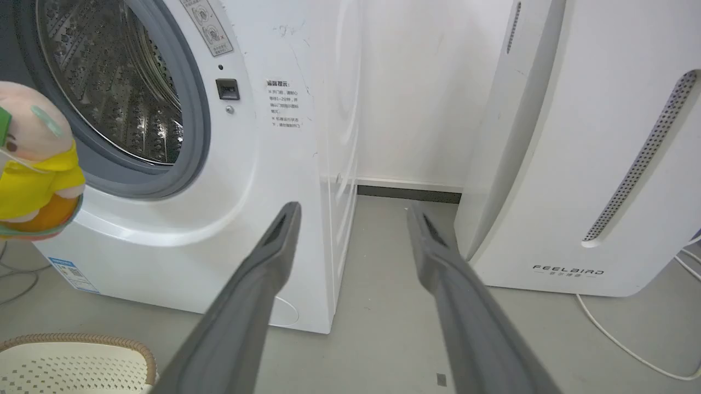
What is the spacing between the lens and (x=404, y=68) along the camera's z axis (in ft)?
2.312

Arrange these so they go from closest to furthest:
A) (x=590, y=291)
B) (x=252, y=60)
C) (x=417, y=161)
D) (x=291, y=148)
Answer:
(x=252, y=60)
(x=291, y=148)
(x=590, y=291)
(x=417, y=161)

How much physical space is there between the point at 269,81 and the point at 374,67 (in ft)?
1.746

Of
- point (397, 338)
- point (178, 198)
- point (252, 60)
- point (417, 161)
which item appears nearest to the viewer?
point (252, 60)

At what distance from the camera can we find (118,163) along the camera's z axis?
463 millimetres

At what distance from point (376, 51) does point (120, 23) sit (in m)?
0.619

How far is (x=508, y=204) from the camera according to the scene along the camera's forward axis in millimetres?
490

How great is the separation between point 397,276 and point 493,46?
0.610 meters

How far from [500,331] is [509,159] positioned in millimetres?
496

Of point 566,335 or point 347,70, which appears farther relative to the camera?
point 566,335

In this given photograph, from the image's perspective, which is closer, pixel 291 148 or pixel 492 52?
pixel 291 148

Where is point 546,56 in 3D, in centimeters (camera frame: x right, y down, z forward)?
(28.1, -19.9, 37.6)

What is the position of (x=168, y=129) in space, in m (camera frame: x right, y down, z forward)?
(-0.462, -0.166, 0.675)

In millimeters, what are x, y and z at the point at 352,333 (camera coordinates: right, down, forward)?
(5, 289, 556)

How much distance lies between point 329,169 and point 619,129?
16.55 inches

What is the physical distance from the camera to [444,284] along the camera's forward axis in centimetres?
7.7

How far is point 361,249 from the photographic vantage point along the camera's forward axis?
0.763 m

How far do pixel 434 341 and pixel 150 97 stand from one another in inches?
35.76

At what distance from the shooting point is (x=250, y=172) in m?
0.342

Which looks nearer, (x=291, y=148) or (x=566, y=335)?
(x=291, y=148)

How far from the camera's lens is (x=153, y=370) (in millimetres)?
348

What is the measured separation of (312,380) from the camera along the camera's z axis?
479 millimetres

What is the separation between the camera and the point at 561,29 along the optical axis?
35.3cm
